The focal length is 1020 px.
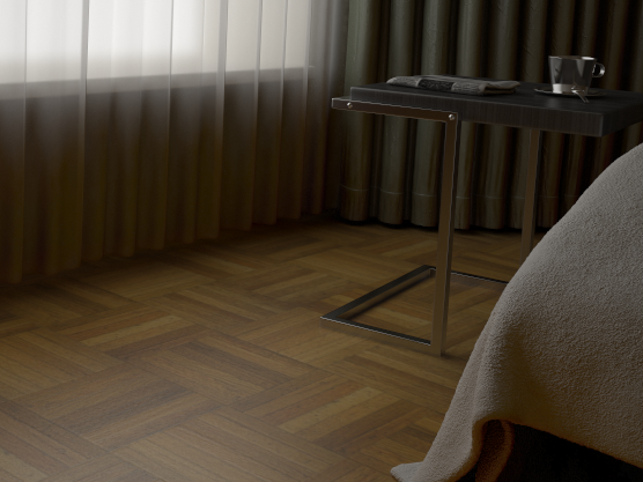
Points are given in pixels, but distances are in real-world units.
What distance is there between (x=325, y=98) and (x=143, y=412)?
147cm

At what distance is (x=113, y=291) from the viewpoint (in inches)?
93.3

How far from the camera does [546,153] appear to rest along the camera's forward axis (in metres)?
3.16

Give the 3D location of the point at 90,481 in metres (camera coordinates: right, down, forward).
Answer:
(-0.34, 0.35, 1.52)

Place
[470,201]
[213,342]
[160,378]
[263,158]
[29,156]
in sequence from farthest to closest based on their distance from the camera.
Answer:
1. [470,201]
2. [263,158]
3. [29,156]
4. [213,342]
5. [160,378]

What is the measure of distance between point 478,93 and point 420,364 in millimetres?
548

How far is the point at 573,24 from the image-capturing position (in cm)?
307

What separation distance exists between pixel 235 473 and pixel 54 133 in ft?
3.30

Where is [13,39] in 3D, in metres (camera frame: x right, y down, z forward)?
(-0.66, -0.43, 2.12)

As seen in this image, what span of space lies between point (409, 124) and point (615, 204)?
5.52ft

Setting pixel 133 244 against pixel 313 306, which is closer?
pixel 313 306

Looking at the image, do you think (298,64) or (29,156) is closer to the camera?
(29,156)

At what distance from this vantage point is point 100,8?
2.32m

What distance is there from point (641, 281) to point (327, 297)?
118 cm

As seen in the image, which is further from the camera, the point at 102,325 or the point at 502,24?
the point at 502,24

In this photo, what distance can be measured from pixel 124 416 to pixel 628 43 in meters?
2.17

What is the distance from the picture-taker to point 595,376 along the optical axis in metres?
1.30

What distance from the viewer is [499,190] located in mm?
3118

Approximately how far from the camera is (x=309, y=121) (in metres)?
3.05

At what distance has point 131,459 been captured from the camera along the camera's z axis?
5.22 feet

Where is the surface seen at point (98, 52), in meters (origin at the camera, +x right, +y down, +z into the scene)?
(-0.52, -0.44, 2.34)

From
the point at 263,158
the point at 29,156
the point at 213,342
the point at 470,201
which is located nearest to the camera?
the point at 213,342

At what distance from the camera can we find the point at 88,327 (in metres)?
2.13
